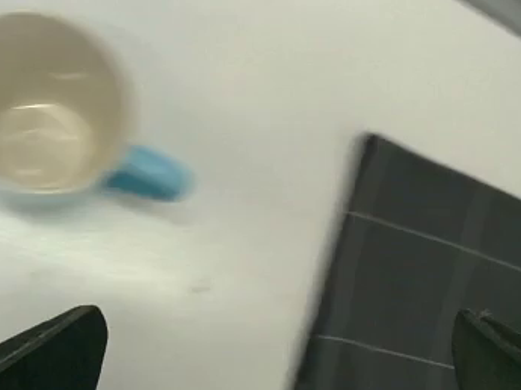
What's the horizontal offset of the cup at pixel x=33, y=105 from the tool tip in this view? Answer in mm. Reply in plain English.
Compared with the fingertips, the cup at pixel x=33, y=105 sits off to the side by 125mm to the left.
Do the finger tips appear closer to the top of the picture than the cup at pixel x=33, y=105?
No.
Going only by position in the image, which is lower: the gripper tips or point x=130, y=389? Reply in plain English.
Point x=130, y=389 is lower in the image.
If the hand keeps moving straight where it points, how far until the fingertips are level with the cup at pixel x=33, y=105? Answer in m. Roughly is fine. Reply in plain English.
To be level with the cup at pixel x=33, y=105, the gripper must still advance 0.15m.
